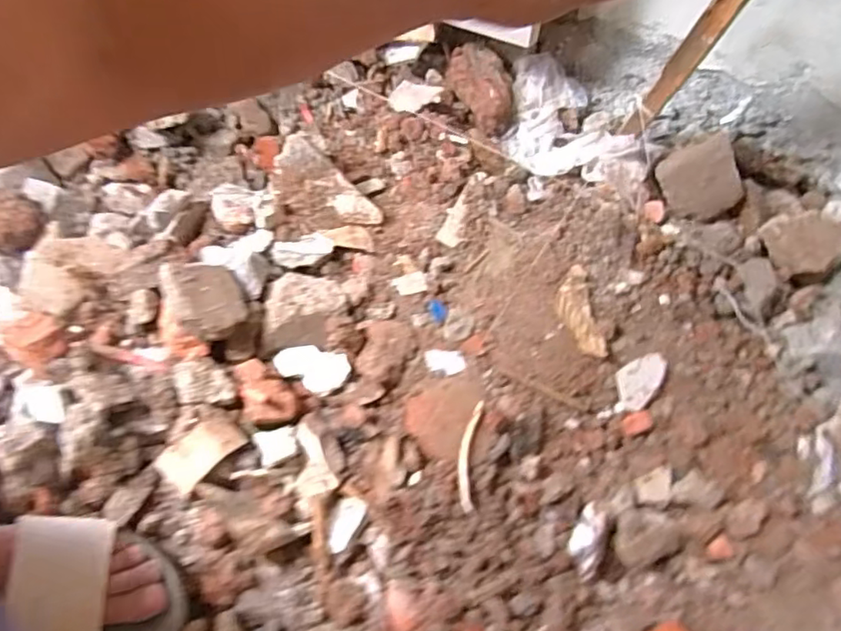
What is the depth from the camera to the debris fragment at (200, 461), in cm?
56.8
